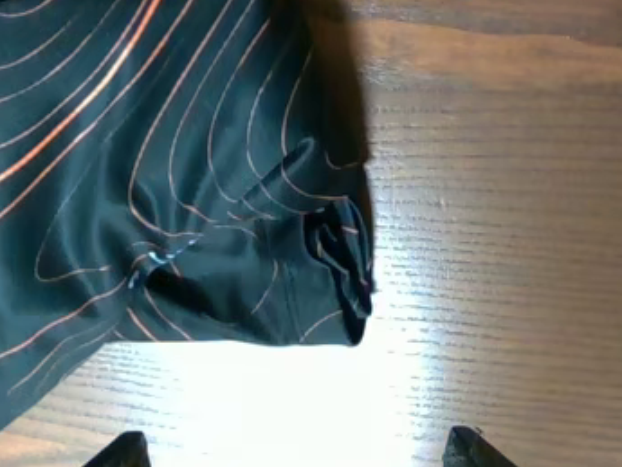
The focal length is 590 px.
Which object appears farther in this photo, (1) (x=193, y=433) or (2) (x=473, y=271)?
(1) (x=193, y=433)

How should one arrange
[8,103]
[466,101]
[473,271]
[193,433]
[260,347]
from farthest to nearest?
1. [193,433]
2. [260,347]
3. [473,271]
4. [466,101]
5. [8,103]

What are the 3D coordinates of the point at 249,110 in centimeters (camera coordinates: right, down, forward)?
(-1.8, -3.6, 17.4)

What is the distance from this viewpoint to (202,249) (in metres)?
0.203

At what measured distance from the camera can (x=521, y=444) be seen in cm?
24.2

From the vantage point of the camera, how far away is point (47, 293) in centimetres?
18.9

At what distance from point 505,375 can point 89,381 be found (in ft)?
0.594

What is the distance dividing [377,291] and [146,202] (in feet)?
0.303

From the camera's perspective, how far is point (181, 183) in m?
0.180

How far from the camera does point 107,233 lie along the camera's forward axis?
18.7 cm

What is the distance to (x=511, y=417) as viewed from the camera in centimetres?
23.7

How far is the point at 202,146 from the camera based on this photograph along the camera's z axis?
0.580ft

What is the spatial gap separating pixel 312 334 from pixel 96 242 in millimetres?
89

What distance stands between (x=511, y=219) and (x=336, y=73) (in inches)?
3.09

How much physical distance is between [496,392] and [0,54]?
21.2 cm

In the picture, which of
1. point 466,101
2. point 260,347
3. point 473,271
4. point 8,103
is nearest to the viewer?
point 8,103

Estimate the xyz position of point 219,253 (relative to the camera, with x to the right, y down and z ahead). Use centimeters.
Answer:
(-3.2, 0.7, 20.4)

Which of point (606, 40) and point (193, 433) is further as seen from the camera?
point (193, 433)

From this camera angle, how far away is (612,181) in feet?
0.645

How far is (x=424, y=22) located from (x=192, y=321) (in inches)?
5.12

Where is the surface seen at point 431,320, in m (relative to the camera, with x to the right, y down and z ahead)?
(0.046, 0.033, 0.225)

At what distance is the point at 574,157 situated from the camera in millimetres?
195

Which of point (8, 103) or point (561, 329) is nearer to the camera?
point (8, 103)
